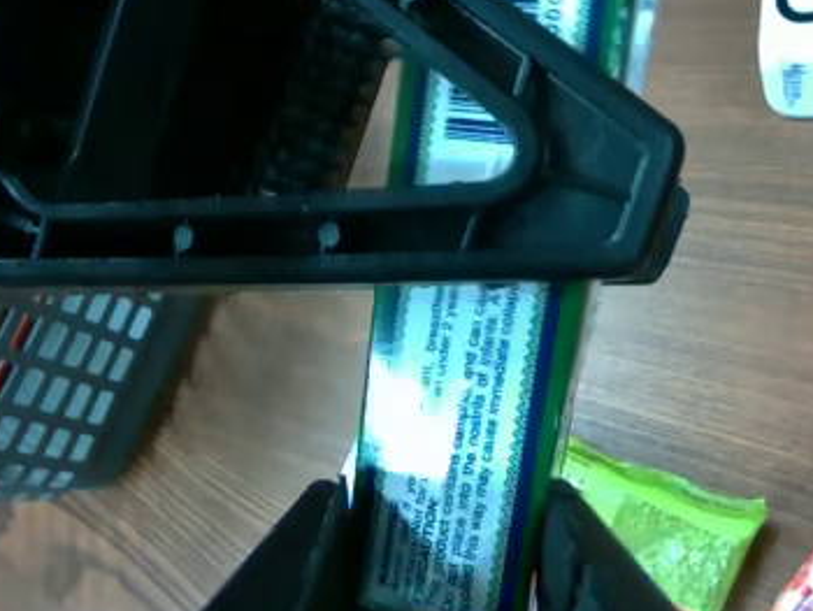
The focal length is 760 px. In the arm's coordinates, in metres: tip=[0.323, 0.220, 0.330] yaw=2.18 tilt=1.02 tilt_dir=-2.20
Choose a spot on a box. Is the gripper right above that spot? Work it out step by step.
Box: pixel (472, 356)
Going straight down, the gripper lands at: (439, 514)
Error right in the picture ≈ 0.013 m
Error up in the picture ≈ 0.014 m
Picture right, in the arm's axes = (cos(yaw), sin(yaw)) = (cos(2.18), sin(2.18)) = (-0.572, 0.820)
Picture up, in the arm's axes = (-sin(yaw), cos(yaw)) = (-0.820, -0.572)
Move = error right * picture right + error up * picture up = 0.013 * (-0.572, 0.820) + 0.014 * (-0.820, -0.572) = (-0.019, 0.003) m
Goal = tip + move = (0.323, 0.220) + (-0.019, 0.003) = (0.304, 0.223) m
Distance to move = sqrt((-0.019)^2 + 0.003^2) = 0.019 m
Lined up (within 0.02 m)? 0.019 < 0.02, so yes
